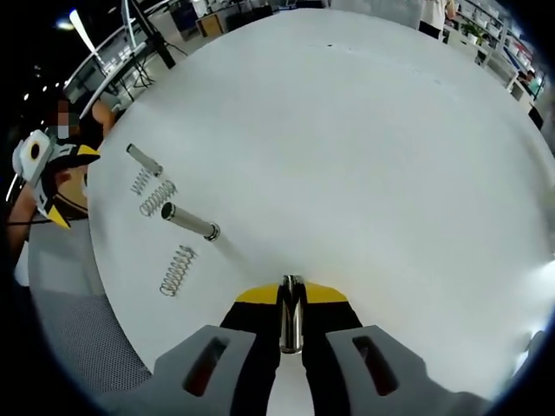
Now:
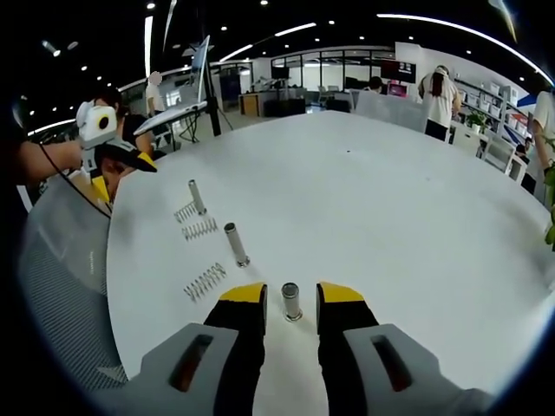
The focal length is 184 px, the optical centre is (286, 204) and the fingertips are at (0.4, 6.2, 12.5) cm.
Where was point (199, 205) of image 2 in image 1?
[152, 166]
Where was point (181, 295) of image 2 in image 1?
[161, 293]
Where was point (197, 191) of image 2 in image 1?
[142, 153]
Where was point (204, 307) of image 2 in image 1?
[185, 304]
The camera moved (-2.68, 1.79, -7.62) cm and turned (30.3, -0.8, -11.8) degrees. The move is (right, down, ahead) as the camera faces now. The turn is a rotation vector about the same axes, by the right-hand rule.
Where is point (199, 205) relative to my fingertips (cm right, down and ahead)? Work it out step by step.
Match in image 1: (152, 166)
Lens distortion: too large to triangulate
Depth by eye: about 26.5 cm
Right of the camera: about -13.5 cm
Down from the camera: about 0.2 cm
Offset = (right, down, depth) - fingertips = (-13.5, 0.2, 26.5) - (0.4, 6.2, 12.5) = (-13.9, -6.0, 14.0) cm
Between the fingers? no
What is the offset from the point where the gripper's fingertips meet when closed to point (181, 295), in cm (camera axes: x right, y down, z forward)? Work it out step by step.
Match in image 1: (161, 293)
Lens distortion: large, but it has little effect on this depth
With the camera's turn undone = (161, 293) rotated by (-30.3, 0.8, 11.8) degrees = (65, 419)
Shift in y = 419 - 295 = 124 px
Pixels from centre = 419 - 204 = 215 px
Depth = (focal length * move down - pixels from centre * move ahead) / shift = (184 * 1.79 - 215 * (-7.62)) / 124 = (329.36 - (-1638.3)) / 124 = 1967.66 / 124 = 15.9 cm
Right of the camera: about -11.4 cm
Down from the camera: about 9.9 cm
Offset = (right, down, depth) - fingertips = (-11.4, 9.9, 15.9) - (0.4, 6.2, 12.5) = (-11.8, 3.7, 3.4) cm
Between the fingers? no
